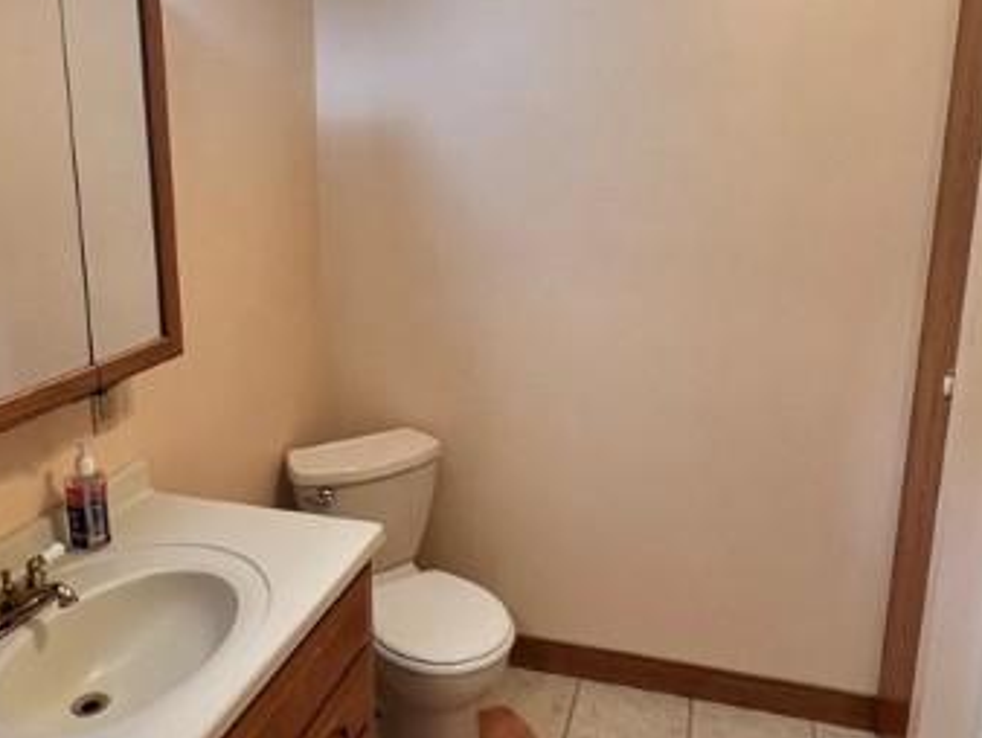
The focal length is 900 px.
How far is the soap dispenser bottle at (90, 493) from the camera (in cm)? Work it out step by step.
Edge pixels: (83, 448), (89, 552)
Physical size ≈ 18.3 cm
Size in pixels = sqrt((89 - 83)^2 + (552 - 448)^2) = 104 px
Distance from the camera = focal length * physical size / size in pixels = 900 * 18.3 / 104 = 158.4 cm
